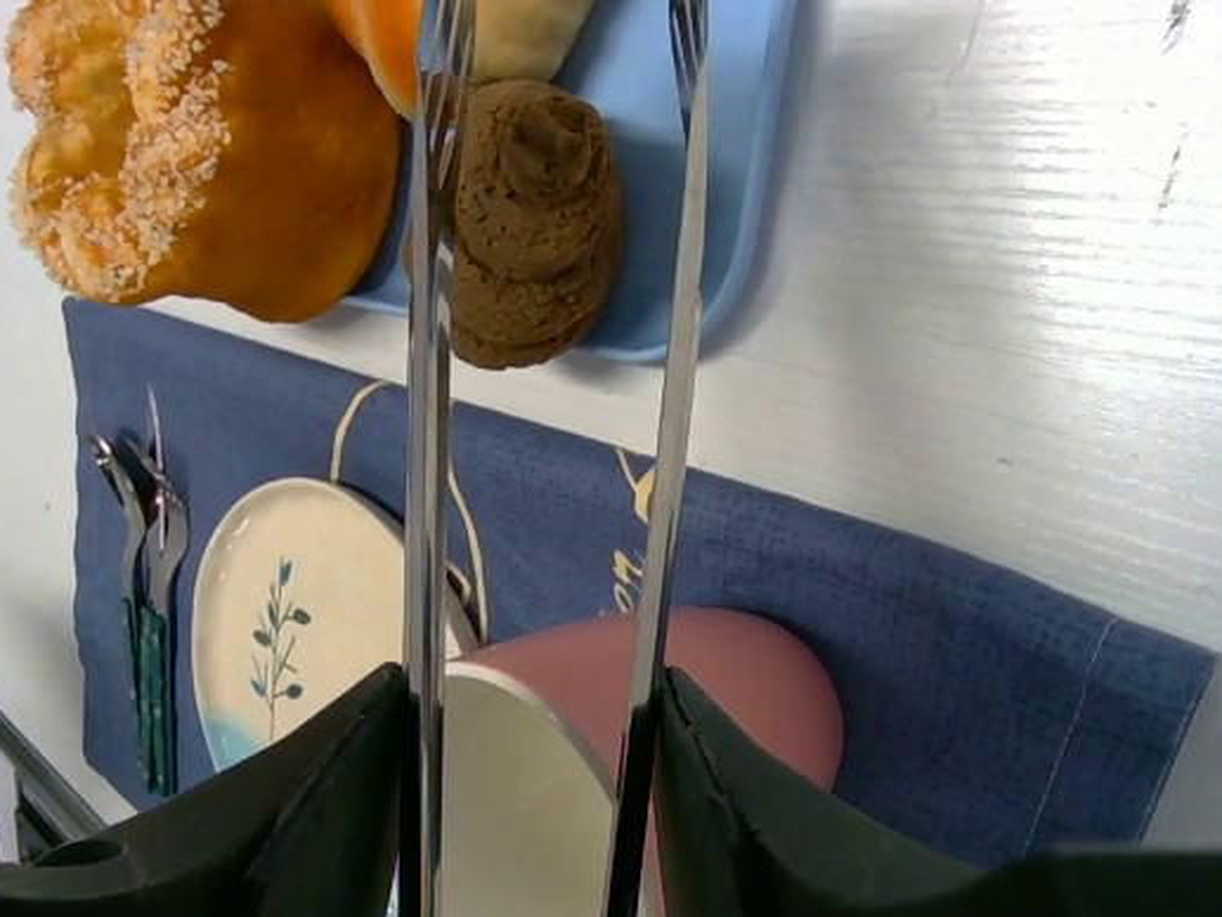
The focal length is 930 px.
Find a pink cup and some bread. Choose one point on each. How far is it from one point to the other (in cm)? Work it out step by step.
Pink cup: at (537, 707), depth ≈ 17.4 cm
Bread: at (211, 154), depth ≈ 25.9 cm
Offset in the image plane ≈ 17.3 cm
Depth offset = 25.9 − 17.4 = 8.5 cm
Distance = √(offset in the image plane² + depth offset²) = √(17.3² + 8.5²) = 19.3 cm
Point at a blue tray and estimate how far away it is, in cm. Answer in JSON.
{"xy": [615, 69], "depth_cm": 25.1}
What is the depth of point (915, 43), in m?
0.204
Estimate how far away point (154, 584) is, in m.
0.489
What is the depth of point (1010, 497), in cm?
20.8
